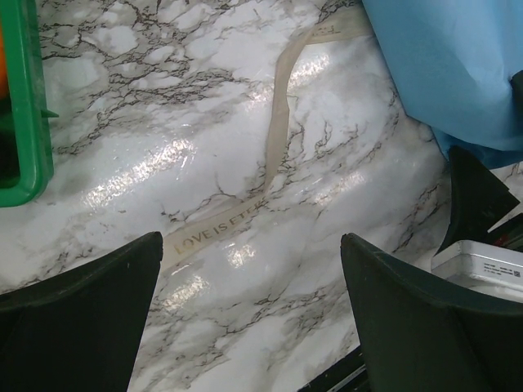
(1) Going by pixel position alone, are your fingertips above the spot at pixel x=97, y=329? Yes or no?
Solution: Yes
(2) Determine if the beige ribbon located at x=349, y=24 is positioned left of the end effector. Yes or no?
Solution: No
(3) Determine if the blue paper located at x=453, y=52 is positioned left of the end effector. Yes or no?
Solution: No
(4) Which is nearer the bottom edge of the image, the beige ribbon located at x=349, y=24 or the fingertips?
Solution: The fingertips
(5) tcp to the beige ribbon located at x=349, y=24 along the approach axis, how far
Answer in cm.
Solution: ~23.7 cm
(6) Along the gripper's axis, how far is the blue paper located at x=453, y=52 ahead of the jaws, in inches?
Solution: ~6.2 in
